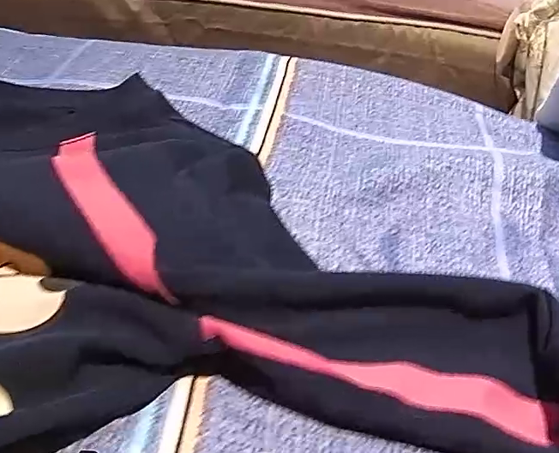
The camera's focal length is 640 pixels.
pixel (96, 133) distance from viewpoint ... 36 cm
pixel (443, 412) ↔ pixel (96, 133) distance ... 24 cm
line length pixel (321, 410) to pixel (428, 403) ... 4 cm
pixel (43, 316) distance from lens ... 23 cm
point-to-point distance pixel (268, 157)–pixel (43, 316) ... 19 cm
